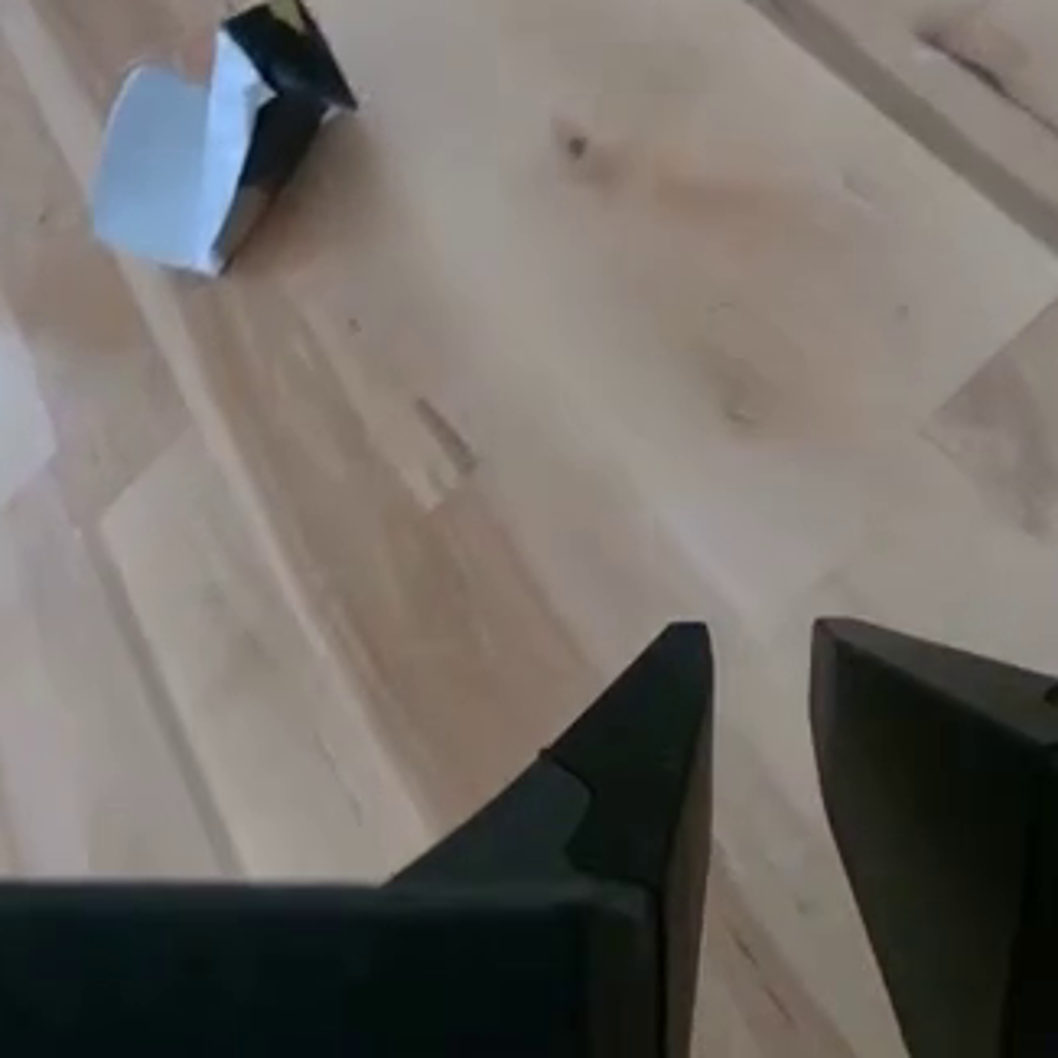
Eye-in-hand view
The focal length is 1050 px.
Query: Do you know how wide the white scrap is?
Result: I'd say 5.2 cm.
